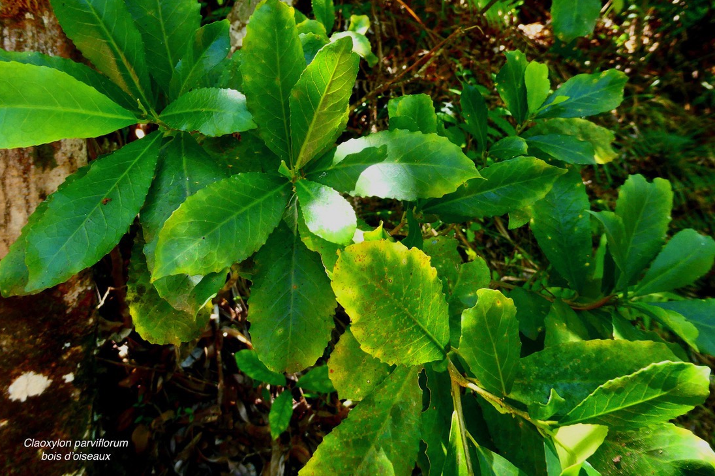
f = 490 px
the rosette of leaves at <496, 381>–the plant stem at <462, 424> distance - 1.4 inches.
